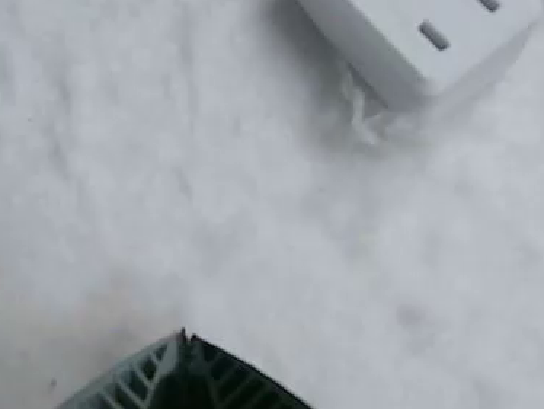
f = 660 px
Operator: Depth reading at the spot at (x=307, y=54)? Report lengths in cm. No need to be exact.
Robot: 14 cm
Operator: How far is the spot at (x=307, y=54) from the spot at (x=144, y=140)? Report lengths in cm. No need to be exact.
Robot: 4 cm
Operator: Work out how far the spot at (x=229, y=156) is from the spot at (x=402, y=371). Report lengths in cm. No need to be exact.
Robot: 5 cm
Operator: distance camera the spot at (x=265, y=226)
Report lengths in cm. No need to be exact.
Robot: 13 cm
